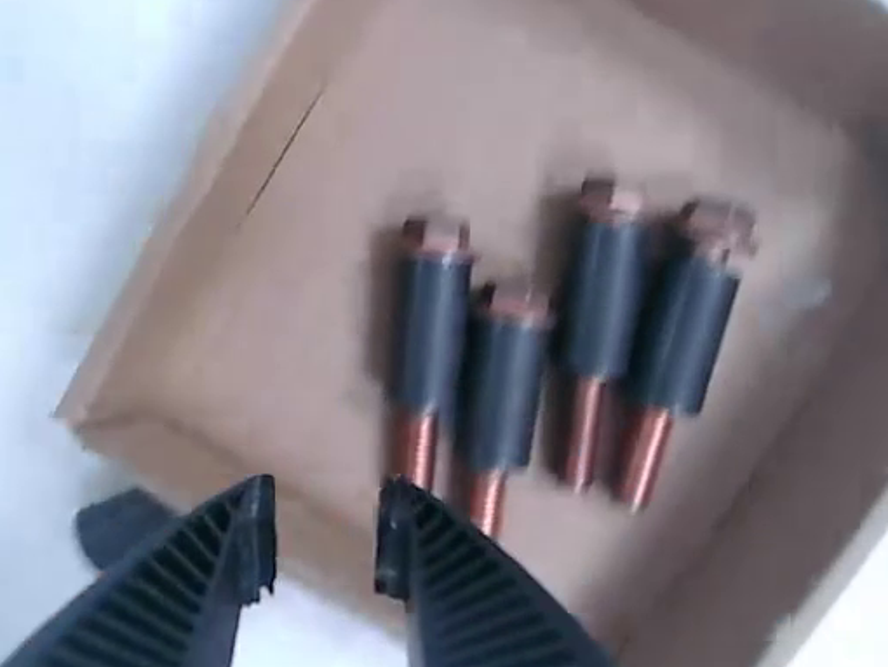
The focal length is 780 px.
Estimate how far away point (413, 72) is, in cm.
19.5
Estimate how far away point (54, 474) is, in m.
0.215
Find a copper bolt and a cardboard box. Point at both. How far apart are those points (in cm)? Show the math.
Copper bolt: pixel (646, 443), depth ≈ 19.3 cm
Cardboard box: pixel (467, 93), depth ≈ 19.5 cm
Gap across the image ≈ 9.7 cm
Depth gap = 19.5 - 19.3 = 0.2 cm
Total distance = sqrt(gap across the image^2 + depth gap^2) = sqrt(9.7^2 + 0.2^2) = 9.7 cm
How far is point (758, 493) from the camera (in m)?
0.196
